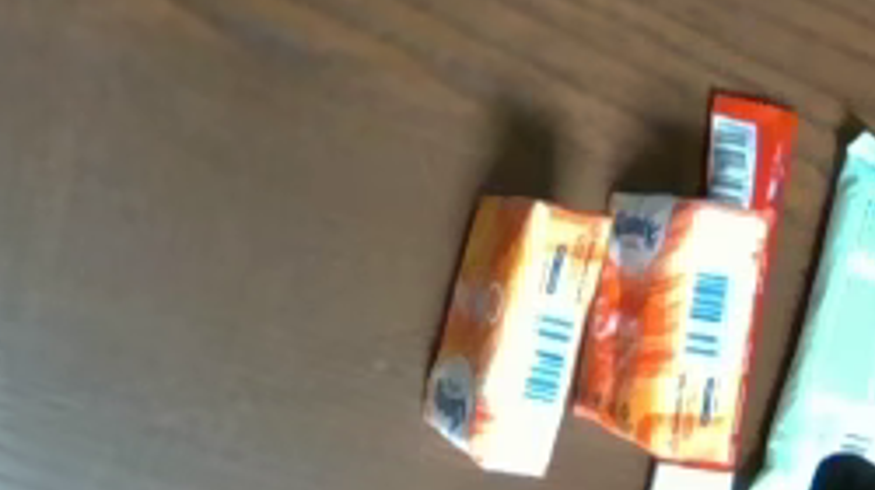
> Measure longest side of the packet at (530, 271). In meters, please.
Roughly 0.074m.
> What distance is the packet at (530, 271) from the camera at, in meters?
0.313m.
